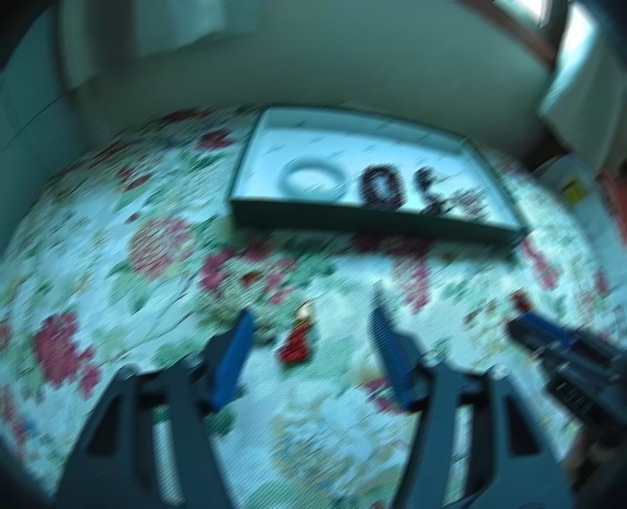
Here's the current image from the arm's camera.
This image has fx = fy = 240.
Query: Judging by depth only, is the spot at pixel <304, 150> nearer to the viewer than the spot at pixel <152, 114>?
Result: yes
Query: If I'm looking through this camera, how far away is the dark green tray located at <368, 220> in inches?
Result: 8
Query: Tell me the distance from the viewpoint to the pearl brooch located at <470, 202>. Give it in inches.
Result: 10
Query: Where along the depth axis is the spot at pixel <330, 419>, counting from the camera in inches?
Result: 5
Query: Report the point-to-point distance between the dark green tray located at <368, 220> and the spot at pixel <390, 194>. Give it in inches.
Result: 3
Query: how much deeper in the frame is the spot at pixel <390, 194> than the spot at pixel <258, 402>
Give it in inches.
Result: 5
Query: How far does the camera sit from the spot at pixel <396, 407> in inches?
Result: 5
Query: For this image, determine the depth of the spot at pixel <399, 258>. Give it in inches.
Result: 8
